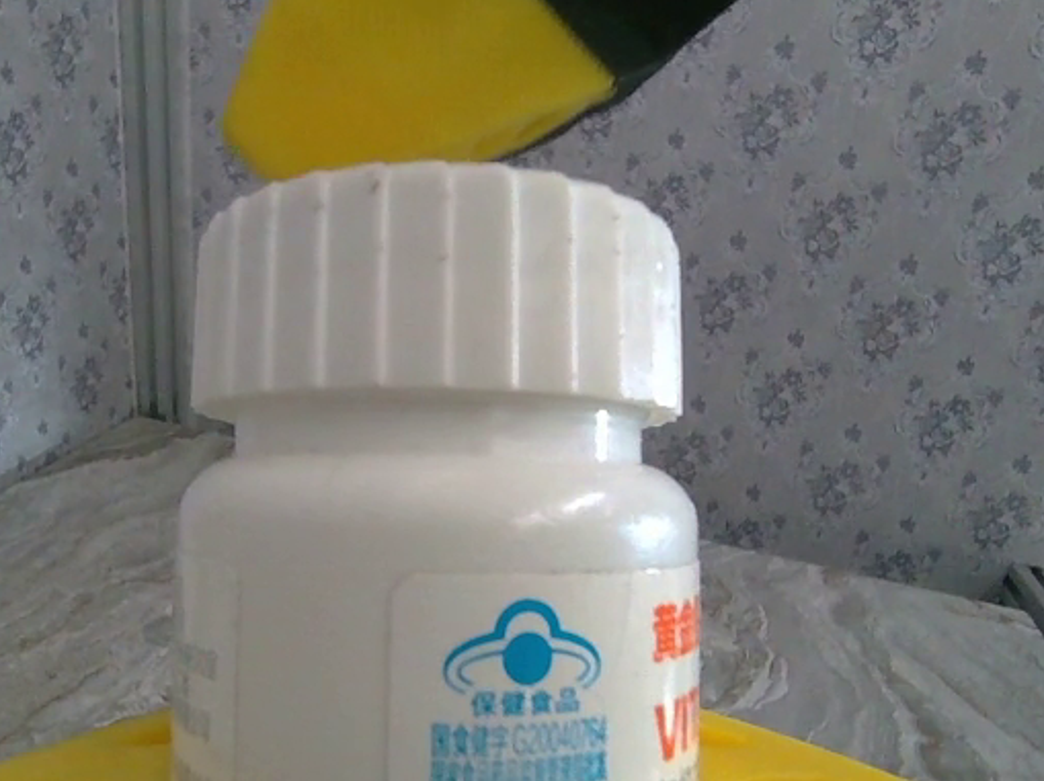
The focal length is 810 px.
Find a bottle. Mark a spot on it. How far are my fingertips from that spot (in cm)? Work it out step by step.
Where the fingertips would meet: at (425, 744), depth ≈ 9.3 cm
Bottle: at (425, 564), depth ≈ 5.0 cm
Ahead = object depth − fingertip depth = 5.0 − 9.3 = -4.3 cm
Right of the fingertips ≈ -0.1 cm
Down from the fingertips ≈ -2.7 cm
Straight-line distance = √(ahead² + right² + down²) = √((-4.3)² + (-0.1)² + (-2.7)²) = 5.1 cm
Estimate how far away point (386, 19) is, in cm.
11.5
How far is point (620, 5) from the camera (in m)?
0.133
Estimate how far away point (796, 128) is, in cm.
55.4
